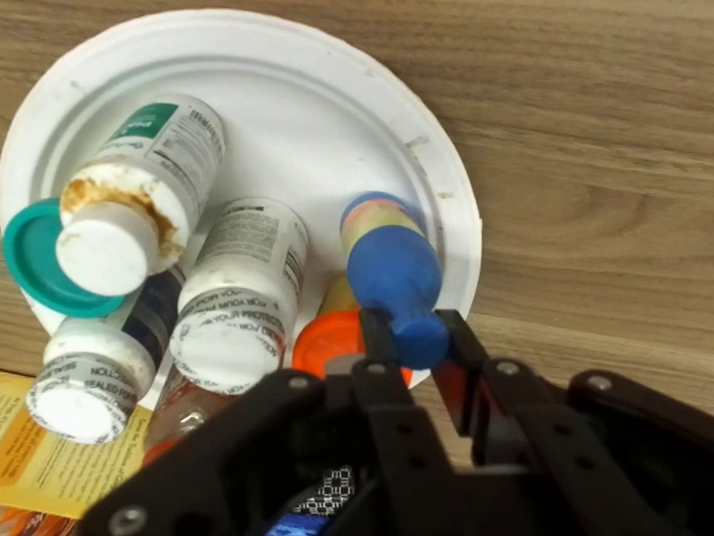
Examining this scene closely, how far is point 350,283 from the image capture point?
198 millimetres

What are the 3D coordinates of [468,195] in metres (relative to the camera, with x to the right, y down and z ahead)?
(0.045, -0.030, 0.228)

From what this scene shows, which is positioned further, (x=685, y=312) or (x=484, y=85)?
(x=685, y=312)

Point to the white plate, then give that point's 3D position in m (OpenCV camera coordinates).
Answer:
(317, 142), at (-0.017, -0.054, 0.233)

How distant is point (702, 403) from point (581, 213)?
0.485 feet

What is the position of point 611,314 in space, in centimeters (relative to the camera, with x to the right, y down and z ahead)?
(12.7, 2.3, 28.5)

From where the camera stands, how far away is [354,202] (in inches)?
9.66

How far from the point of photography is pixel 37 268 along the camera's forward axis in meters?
0.21

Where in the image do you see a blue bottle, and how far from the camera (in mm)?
(393,263), 185 mm

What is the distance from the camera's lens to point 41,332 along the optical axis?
0.965 ft

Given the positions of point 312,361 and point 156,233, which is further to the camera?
point 312,361

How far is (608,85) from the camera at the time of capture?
0.22 m

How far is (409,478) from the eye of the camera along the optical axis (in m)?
0.09

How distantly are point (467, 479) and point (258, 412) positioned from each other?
0.135 feet

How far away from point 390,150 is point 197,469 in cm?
16.4

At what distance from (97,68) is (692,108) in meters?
0.23

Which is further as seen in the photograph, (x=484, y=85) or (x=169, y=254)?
(x=484, y=85)

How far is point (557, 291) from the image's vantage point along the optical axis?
27.7 centimetres

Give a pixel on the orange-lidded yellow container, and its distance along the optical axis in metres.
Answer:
(329, 338), 0.226 metres

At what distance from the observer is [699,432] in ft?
0.35
